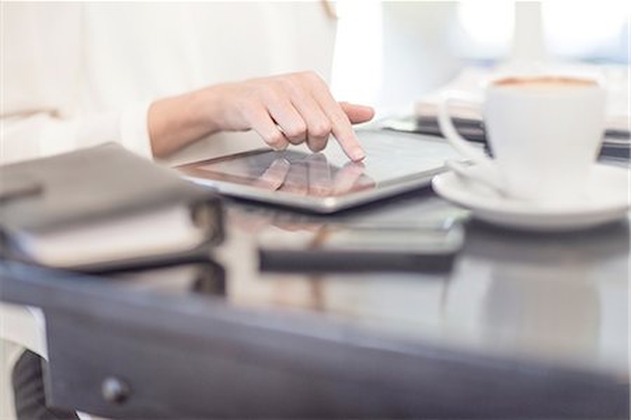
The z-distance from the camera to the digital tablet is 124.0cm.
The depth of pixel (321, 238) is 106.2cm.
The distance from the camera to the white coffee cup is 107.4cm.
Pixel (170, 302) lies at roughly 96.8cm from the camera.
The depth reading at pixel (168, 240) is 102.5cm.
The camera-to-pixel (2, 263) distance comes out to 101.4cm.
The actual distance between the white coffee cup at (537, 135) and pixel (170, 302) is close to 28.4cm.
